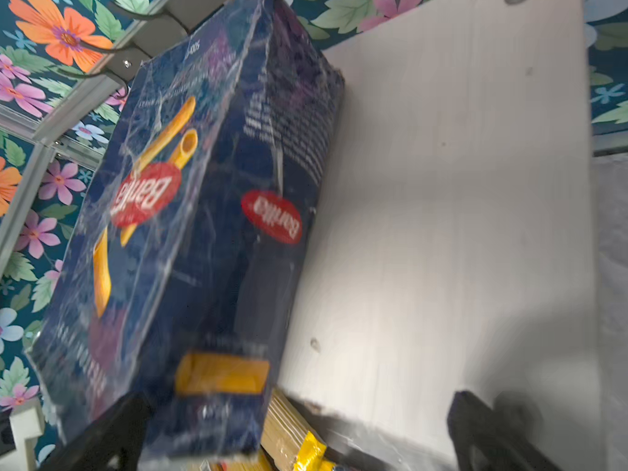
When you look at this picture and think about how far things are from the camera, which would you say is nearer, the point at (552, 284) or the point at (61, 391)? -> point at (552, 284)
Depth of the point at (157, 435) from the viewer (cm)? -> 10.1
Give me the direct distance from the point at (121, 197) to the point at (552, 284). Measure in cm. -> 20.2
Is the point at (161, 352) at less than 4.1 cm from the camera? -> No
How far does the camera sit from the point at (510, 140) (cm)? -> 12.5
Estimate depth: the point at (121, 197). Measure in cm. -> 17.2
